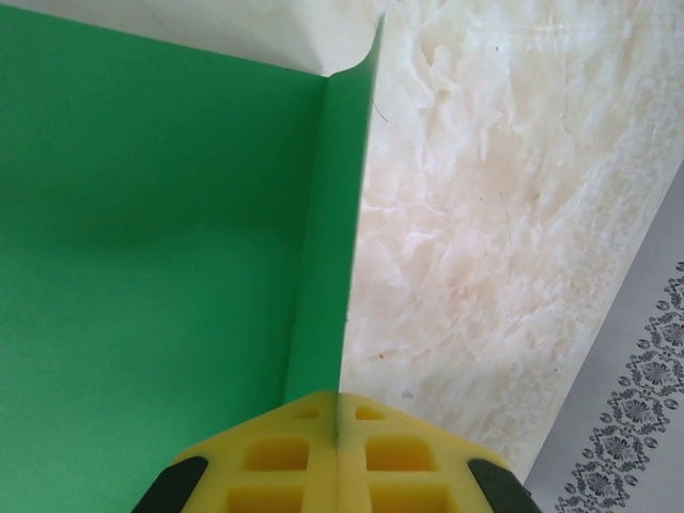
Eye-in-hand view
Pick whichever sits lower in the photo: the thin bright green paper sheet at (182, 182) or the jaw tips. In the photo, the jaw tips appear lower than the thin bright green paper sheet at (182, 182).
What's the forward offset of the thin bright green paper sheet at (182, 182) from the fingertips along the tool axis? 4.2 cm or so.
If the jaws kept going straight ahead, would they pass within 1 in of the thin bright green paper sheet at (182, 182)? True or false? False
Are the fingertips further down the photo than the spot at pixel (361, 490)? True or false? False.
